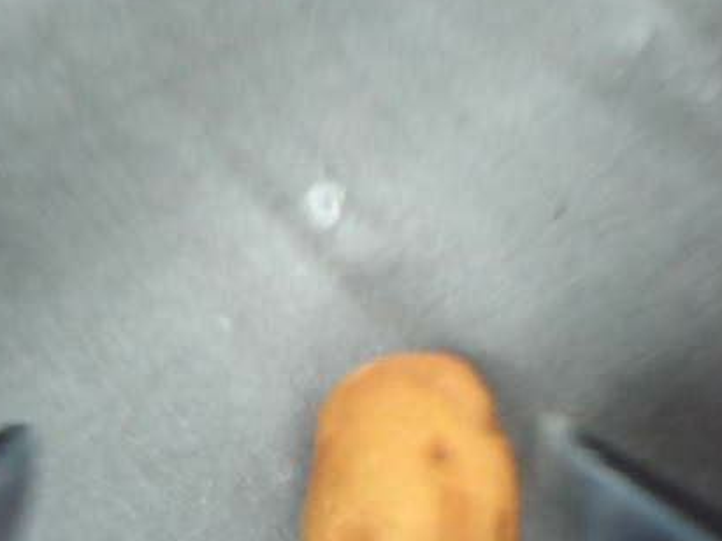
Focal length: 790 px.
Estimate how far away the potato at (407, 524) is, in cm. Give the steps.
Physical size: about 5.9 cm
Edge pixels: (303, 524), (517, 524)
Apparent size = 517 - 303 = 214 px
Depth = focal length * physical size / apparent size = 790 * 5.9 / 214 = 21.8 cm
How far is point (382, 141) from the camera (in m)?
0.296
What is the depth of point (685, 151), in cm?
30.5
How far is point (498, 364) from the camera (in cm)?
27.5
